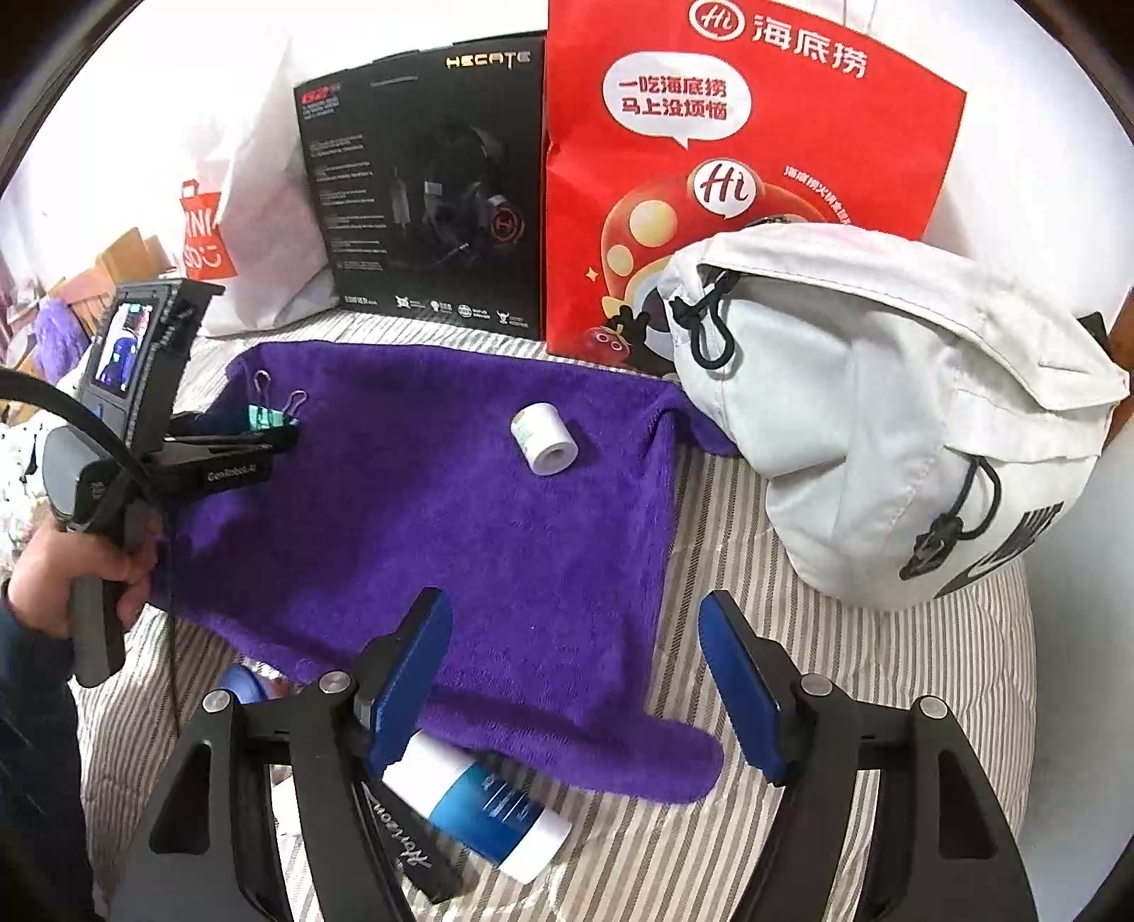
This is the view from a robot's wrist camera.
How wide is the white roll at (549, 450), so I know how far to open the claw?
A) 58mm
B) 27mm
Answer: B
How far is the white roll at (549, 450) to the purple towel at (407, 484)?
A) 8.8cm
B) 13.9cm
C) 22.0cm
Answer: A
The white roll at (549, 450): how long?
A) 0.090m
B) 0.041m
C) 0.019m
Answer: B
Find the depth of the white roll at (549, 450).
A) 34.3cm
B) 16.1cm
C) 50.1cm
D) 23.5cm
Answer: D
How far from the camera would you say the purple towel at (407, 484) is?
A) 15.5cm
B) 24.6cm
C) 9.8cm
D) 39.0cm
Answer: B
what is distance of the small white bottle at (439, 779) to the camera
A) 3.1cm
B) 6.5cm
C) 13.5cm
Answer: C
